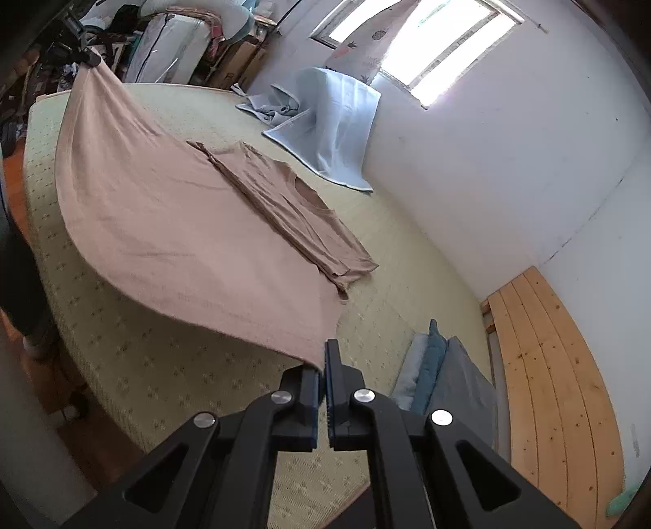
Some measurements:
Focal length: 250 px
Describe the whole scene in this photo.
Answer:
A black gripper is at the bottom edge of the view, with a pinkish-tan garment spread out in front of it on a pale yellow mattress. A light blue cloth lies near the wall under a bright window, and folded grey and blue fabrics are stacked near a wooden slatted headboard. Bags and other clutter are piled up in the background at the upper left.
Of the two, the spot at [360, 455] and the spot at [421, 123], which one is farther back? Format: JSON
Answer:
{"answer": "spot at [421, 123]"}
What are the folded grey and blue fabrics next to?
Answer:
The wooden slatted headboard
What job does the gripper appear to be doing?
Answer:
Handling or folding a garment
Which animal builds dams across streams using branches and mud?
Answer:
The beaver
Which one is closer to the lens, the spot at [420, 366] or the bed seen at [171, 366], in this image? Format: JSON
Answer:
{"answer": "bed seen at [171, 366]"}
